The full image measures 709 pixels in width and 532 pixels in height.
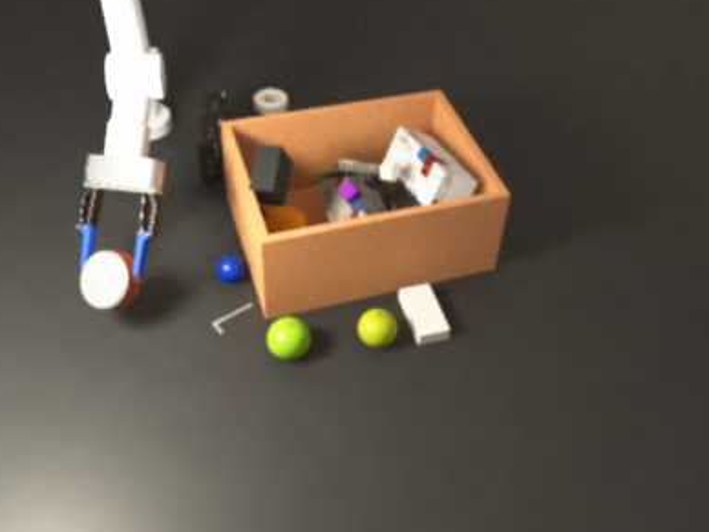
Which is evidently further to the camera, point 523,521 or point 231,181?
point 231,181

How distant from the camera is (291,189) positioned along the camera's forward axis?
1527 mm

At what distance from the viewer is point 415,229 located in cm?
127.6

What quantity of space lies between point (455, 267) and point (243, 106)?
0.618 m

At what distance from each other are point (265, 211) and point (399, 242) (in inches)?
12.29

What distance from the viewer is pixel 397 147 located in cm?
144.8

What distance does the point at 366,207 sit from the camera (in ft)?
4.494

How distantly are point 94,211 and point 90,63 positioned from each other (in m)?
0.679

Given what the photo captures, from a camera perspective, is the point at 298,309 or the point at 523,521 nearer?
the point at 523,521

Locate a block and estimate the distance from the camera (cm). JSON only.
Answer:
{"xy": [271, 174], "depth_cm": 127.5}

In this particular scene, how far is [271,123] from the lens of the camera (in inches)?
55.40

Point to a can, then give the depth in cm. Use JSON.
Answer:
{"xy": [110, 280], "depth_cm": 121.6}

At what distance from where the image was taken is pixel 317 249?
1.241m

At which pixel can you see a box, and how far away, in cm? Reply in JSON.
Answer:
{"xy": [424, 313], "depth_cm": 130.4}

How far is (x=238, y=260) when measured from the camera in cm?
134.7

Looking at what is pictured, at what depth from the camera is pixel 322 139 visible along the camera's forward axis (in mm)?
1466

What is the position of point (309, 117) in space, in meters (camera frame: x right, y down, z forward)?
(-0.077, -0.256, 1.423)

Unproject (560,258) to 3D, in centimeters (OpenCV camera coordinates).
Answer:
(36.3, -1.3, 143.2)

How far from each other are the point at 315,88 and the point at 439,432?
0.876 m
